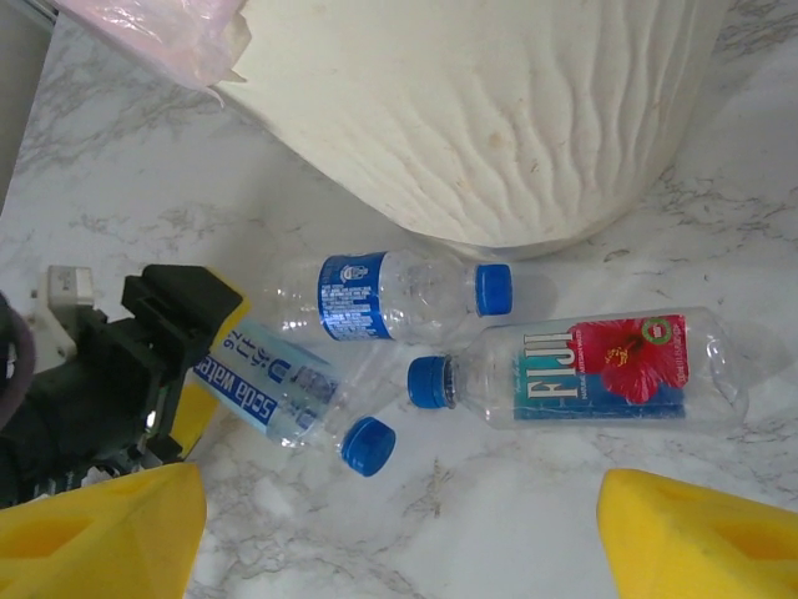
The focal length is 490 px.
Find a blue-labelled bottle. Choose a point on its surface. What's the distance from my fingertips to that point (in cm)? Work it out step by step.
Where the fingertips would meet: pixel (401, 493), depth ≈ 9.3 cm
Blue-labelled bottle: pixel (646, 367), depth ≈ 22.3 cm
Ahead = object depth - fingertip depth = 22.3 - 9.3 = 13.0 cm
Right of the fingertips ≈ 11.3 cm
Down from the fingertips ≈ -0.7 cm
Total distance = sqrt(ahead^2 + right^2 + down^2) = sqrt(13.0^2 + 11.3^2 + (-0.7)^2) = 17.2 cm
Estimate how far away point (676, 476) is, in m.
0.254
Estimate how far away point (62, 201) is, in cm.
54.5
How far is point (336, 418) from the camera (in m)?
0.343
